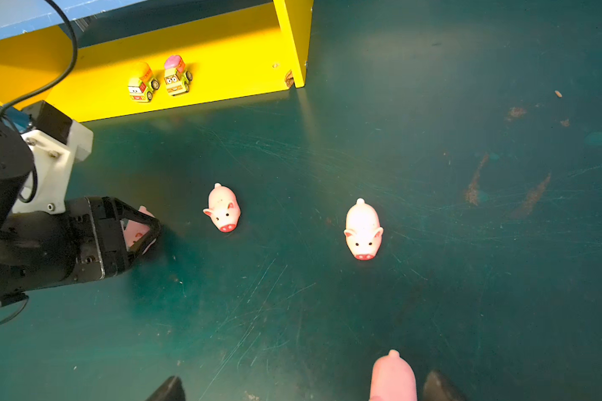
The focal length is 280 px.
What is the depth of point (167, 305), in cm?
29.8
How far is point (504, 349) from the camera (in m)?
0.214
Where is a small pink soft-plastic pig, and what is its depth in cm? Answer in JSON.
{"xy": [393, 394], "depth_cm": 19.8}
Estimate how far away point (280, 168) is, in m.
0.343
